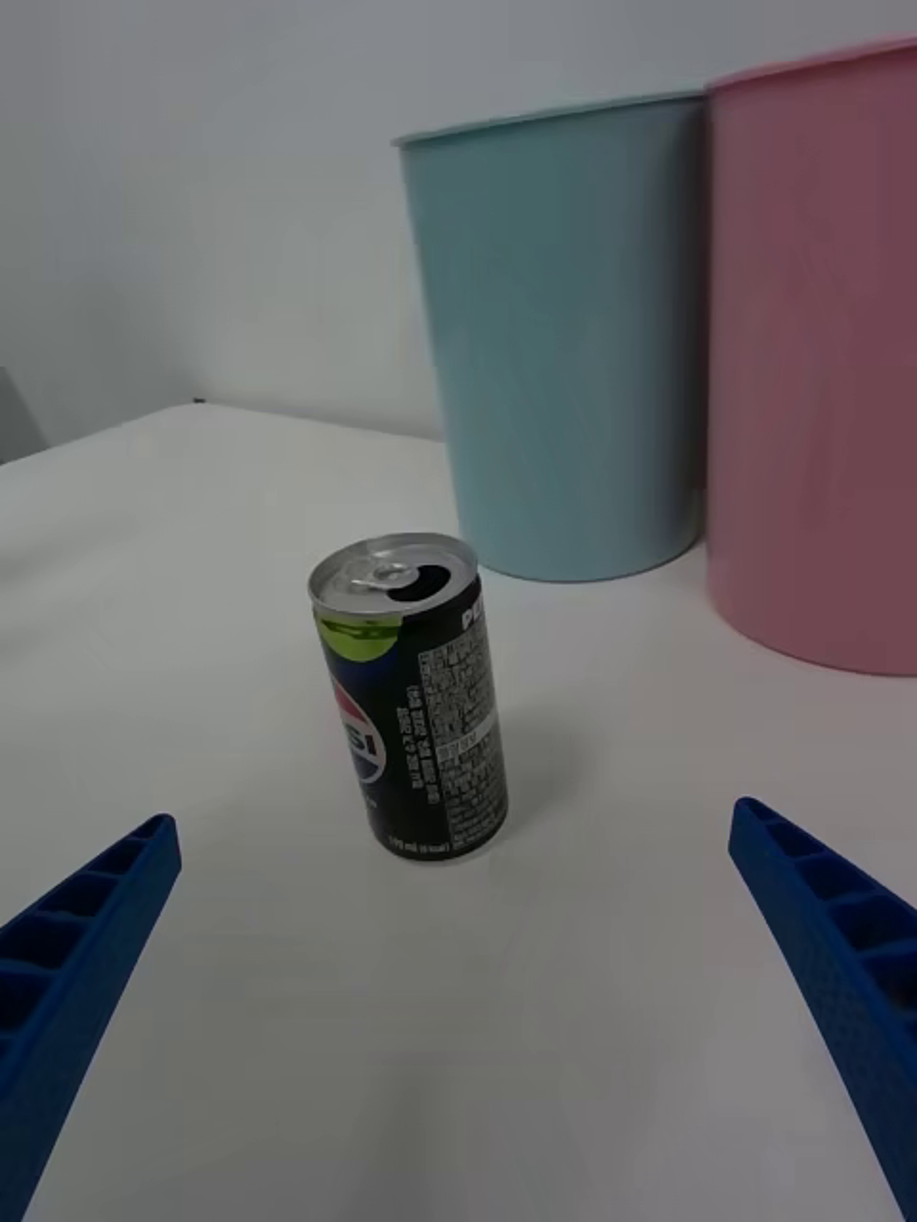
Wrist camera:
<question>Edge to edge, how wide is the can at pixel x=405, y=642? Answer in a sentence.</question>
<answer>A gripper closing on the can at pixel x=405, y=642 needs an opening of about 0.048 meters.</answer>
